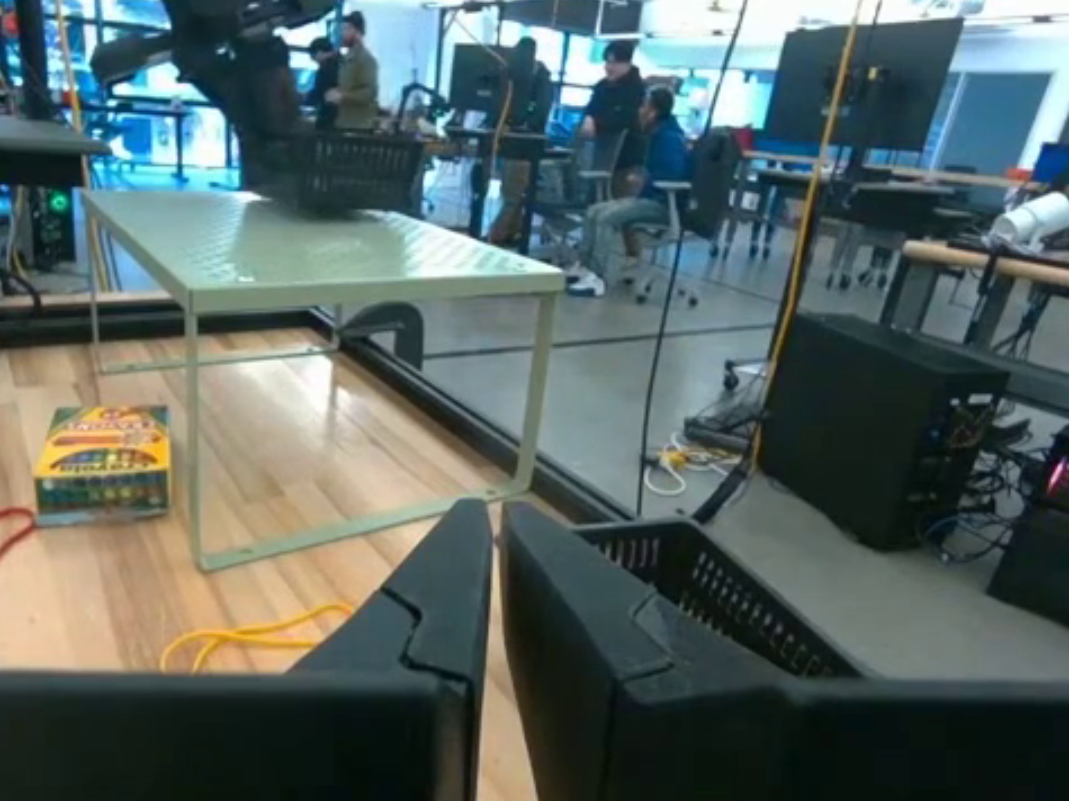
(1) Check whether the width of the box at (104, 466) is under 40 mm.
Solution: no
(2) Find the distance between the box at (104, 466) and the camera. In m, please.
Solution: 0.428 m
